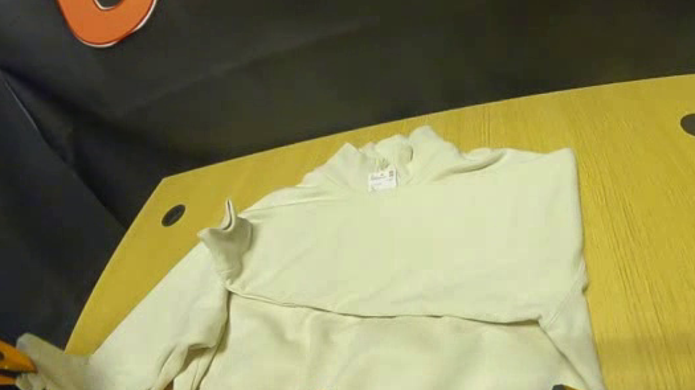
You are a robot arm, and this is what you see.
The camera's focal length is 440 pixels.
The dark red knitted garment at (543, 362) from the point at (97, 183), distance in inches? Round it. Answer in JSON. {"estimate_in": null}
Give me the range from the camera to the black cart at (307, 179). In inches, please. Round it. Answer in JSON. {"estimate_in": null}
